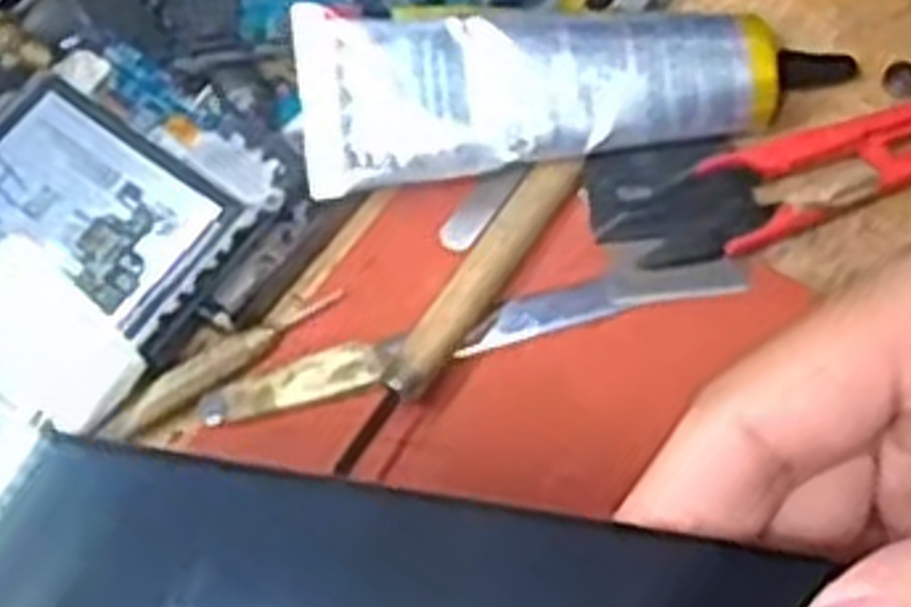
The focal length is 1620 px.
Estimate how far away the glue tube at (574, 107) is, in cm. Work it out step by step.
Edges: (294, 73), (857, 73)
True size ≈ 14.0 cm
Apparent size = 857 − 294 = 563 px
Distance = focal length × true size / apparent size = 1620 × 14.0 / 563 = 40.3 cm
